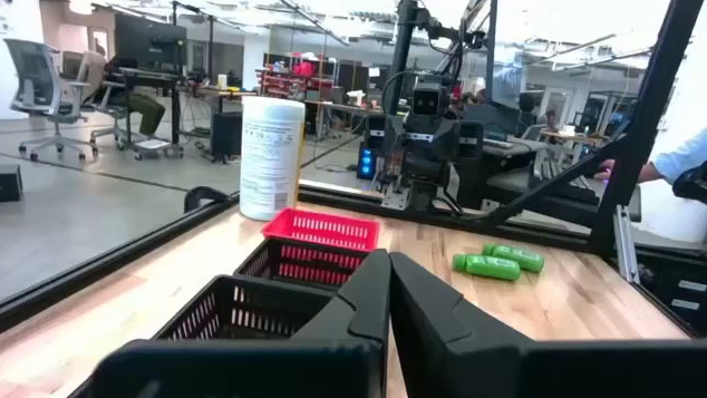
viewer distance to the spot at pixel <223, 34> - 4180 mm
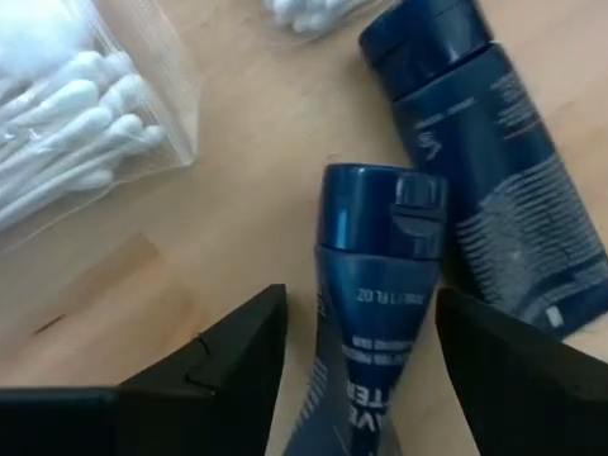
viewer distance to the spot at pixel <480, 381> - 80 mm
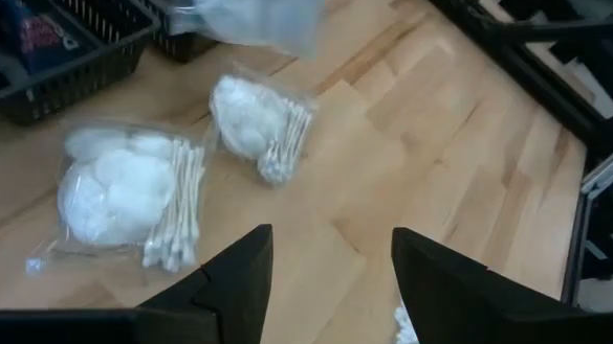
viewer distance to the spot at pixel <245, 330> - 75 mm
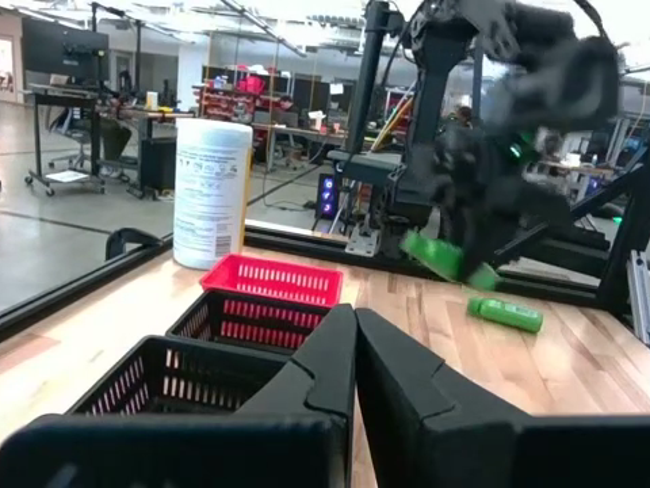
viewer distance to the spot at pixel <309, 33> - 3982 mm
